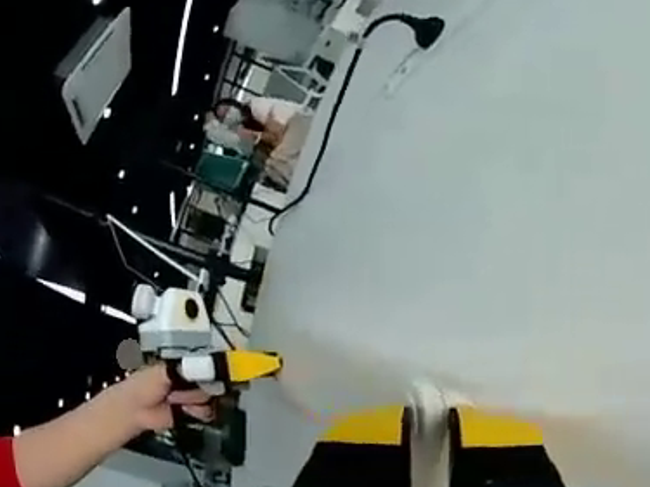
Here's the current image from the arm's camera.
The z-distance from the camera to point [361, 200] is 0.344 m.
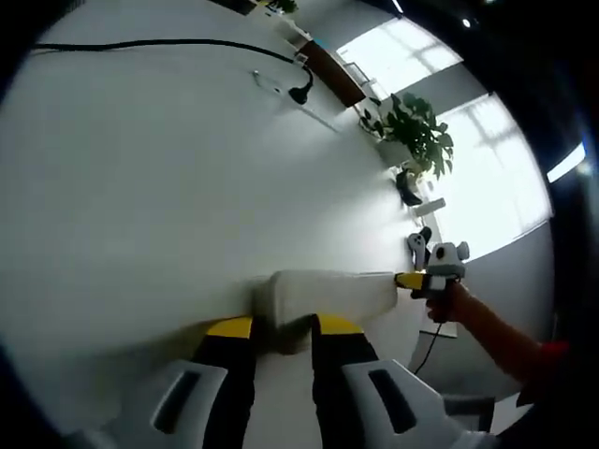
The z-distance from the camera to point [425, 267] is 0.583 m.
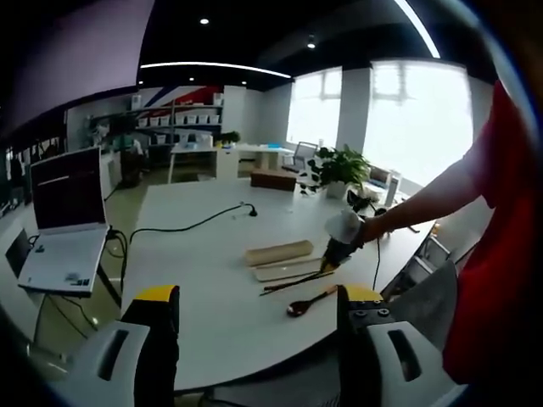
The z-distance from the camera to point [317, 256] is 0.583 m.
